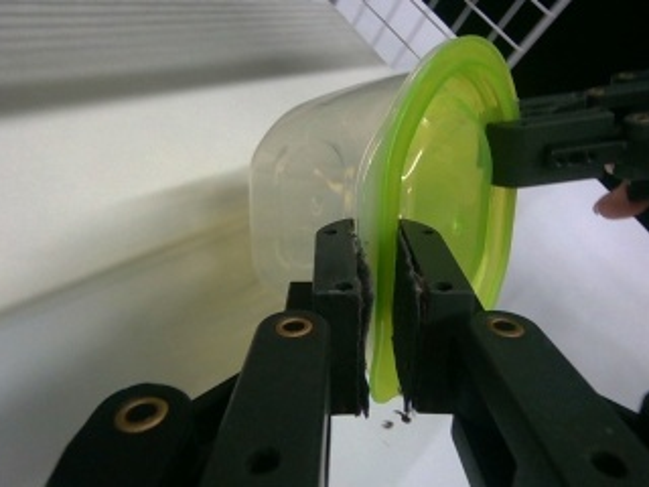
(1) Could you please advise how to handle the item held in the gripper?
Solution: Grip its edge gently, without squeezing hard
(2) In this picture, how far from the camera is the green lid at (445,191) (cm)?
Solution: About 15.7 cm.
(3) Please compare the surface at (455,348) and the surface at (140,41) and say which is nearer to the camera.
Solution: That would be the surface at (455,348).
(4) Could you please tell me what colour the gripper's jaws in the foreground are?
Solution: The gripper's jaws are black.
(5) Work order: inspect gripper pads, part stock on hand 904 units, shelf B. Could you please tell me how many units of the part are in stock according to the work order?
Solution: 904 units
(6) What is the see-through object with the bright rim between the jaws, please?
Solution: A plastic container with a lid
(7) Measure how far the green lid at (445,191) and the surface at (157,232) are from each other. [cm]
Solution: About 11.6 cm apart.
